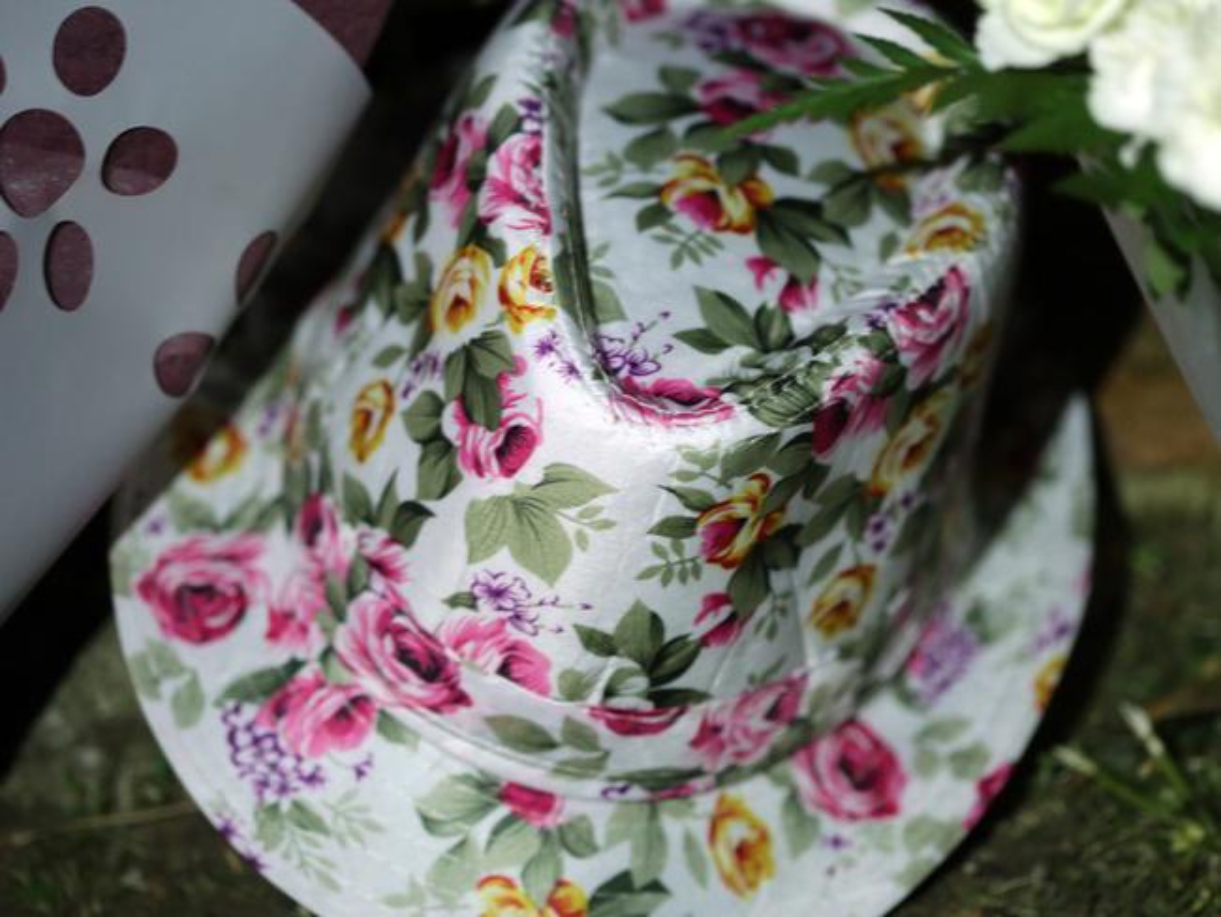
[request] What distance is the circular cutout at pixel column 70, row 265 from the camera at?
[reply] About 64.9 cm
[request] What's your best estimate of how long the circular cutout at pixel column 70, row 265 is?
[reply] About 2.2 cm
